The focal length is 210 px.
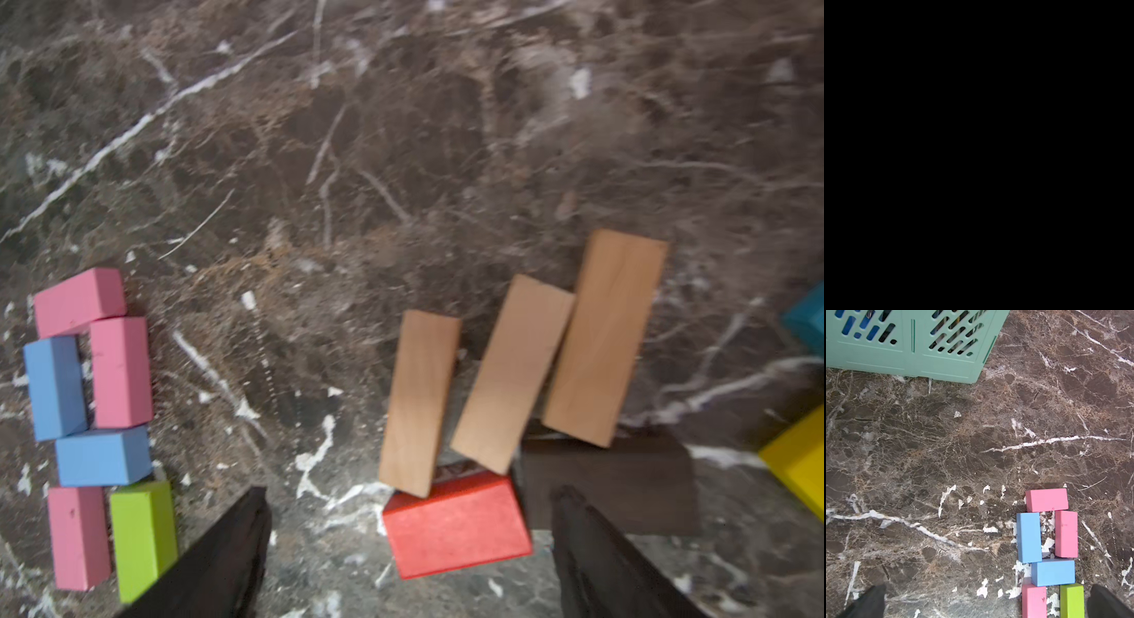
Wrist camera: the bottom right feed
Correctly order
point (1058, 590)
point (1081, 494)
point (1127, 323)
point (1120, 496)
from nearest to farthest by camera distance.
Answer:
point (1058, 590), point (1081, 494), point (1120, 496), point (1127, 323)

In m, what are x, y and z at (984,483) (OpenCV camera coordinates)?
(0.006, 0.025, 0.284)

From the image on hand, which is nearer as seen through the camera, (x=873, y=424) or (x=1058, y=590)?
(x=873, y=424)

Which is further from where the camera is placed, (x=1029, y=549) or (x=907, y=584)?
(x=1029, y=549)

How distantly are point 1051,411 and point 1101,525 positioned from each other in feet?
0.62

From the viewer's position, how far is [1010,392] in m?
0.32

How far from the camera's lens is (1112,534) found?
0.33 m

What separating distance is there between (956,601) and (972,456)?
0.555 feet

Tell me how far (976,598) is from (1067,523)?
0.15 meters

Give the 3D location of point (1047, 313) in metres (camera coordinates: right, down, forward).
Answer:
(0.116, -0.242, 0.376)

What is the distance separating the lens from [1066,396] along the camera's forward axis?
1.160ft

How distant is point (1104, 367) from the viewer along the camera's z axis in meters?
0.39

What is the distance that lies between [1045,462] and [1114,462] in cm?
14.0

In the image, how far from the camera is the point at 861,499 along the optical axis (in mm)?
239

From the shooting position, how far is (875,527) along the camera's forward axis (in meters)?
0.24

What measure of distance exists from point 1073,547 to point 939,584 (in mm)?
187

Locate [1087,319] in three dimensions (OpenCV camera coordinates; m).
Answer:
(0.200, -0.251, 0.403)

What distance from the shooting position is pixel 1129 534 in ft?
1.12

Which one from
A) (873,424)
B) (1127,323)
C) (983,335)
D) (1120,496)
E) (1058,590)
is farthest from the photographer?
(1127,323)

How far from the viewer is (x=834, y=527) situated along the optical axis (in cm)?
22.6

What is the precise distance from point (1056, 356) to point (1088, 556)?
0.31 m

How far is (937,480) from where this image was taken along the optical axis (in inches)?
10.48
